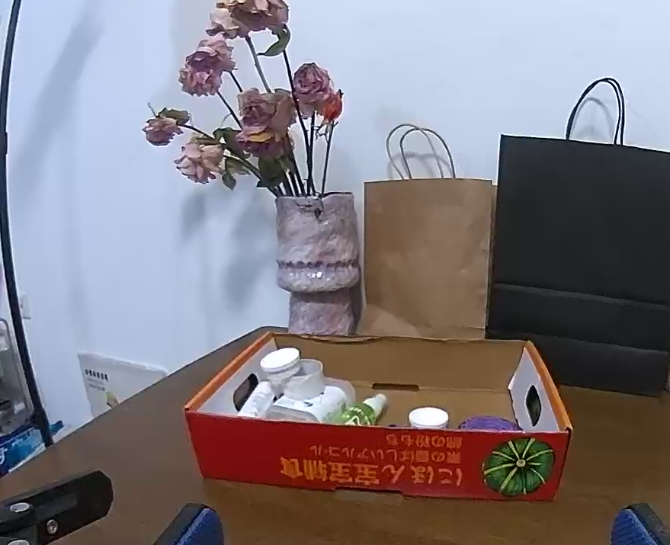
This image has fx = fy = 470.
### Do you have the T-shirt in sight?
No.

